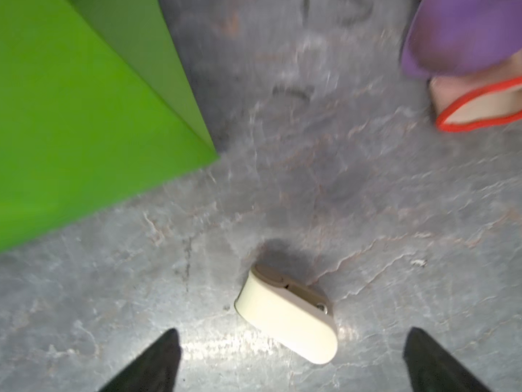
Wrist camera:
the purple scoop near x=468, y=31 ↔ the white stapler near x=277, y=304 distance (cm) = 20.4
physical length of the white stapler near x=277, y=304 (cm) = 6.5
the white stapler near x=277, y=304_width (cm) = 4.1
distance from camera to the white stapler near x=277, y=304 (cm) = 14.5
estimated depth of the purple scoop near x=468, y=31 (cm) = 15.9
